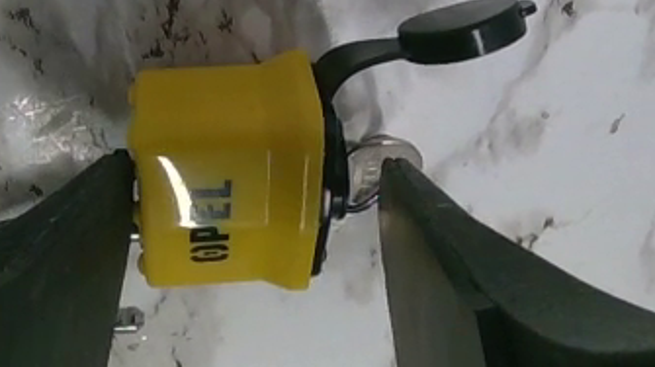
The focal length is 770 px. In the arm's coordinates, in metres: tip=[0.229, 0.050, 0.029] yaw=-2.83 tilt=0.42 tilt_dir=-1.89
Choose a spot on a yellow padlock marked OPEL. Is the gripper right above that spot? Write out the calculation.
Yellow padlock marked OPEL: at (237, 147)
Spot straight below the gripper: (256, 176)
Offset right in the image ≈ -0.004 m
Offset up in the image ≈ 0.013 m
Image right, in the arm's axes = (cos(yaw), sin(yaw)) = (cos(-2.83), sin(-2.83)) = (-0.952, -0.307)
Image up, in the arm's axes = (-sin(yaw), cos(yaw)) = (0.307, -0.952)
Move = offset right · image right + offset up · image up = -0.004 · (-0.952, -0.307) + 0.013 · (0.307, -0.952) = (0.008, -0.011) m
New position = tip + move = (0.229, 0.050) + (0.008, -0.011) = (0.237, 0.039) m
Distance to move = √(0.008² + (-0.011)²) = 0.014 m
Lined up (within 0.02 m)? 0.014 < 0.02, so yes
